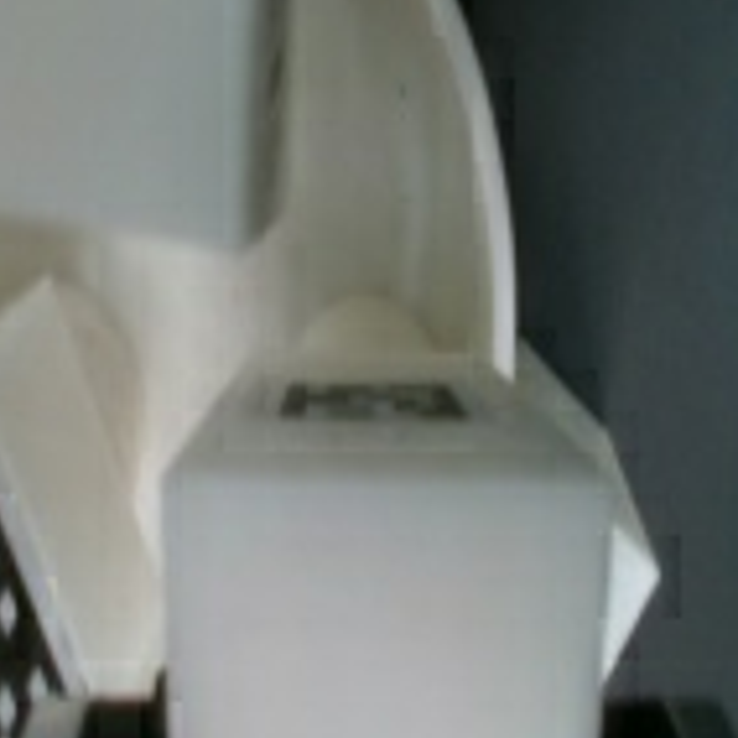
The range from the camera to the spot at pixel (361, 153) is 15 cm.
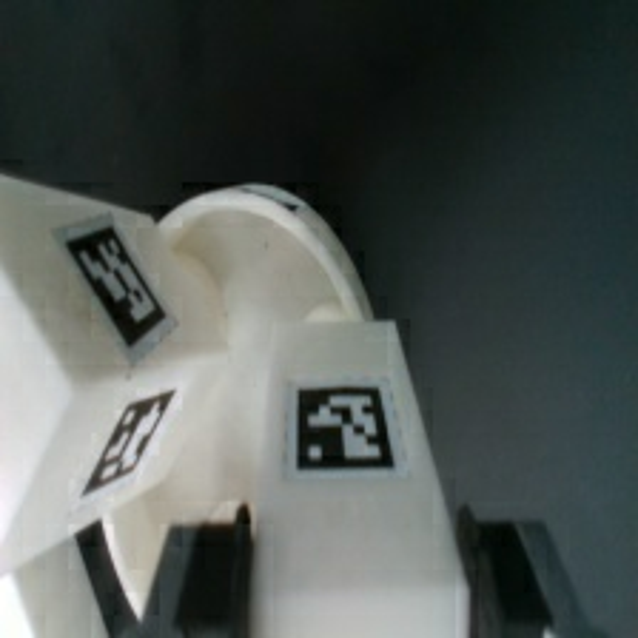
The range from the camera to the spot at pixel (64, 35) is 17 cm.
